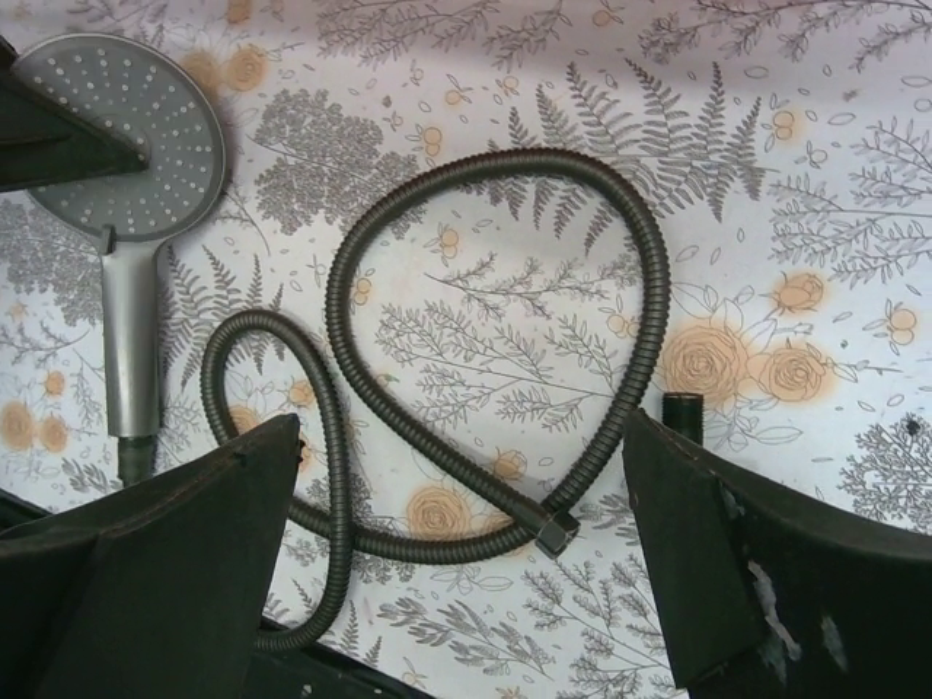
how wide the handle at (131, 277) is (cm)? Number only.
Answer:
3.5
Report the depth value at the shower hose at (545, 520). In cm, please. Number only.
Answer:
29.0
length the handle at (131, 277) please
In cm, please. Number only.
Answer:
12.9
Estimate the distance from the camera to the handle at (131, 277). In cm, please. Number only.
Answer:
38.0
